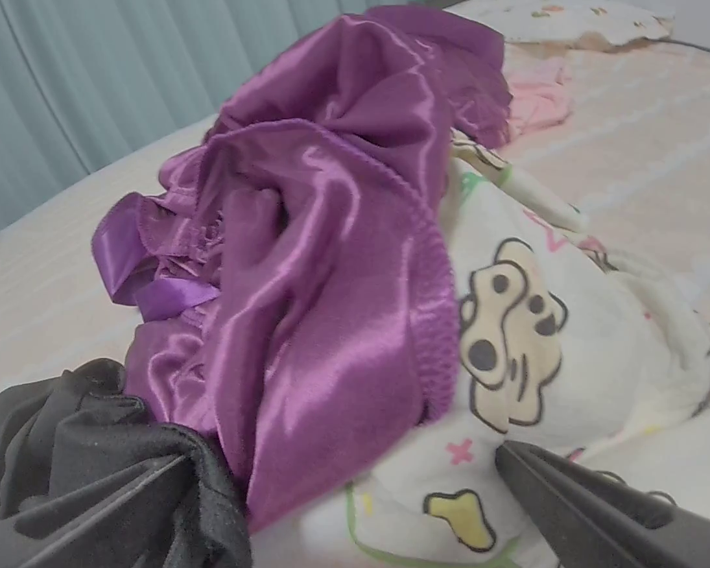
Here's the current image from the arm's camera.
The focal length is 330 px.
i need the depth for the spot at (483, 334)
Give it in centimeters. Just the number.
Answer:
7.2
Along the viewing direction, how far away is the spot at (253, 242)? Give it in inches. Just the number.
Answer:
3.7
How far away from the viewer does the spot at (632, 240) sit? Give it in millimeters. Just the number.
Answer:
151
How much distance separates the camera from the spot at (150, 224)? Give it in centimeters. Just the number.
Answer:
17.0
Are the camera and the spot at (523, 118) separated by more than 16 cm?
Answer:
Yes
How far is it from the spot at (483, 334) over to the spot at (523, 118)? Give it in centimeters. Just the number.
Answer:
28.0
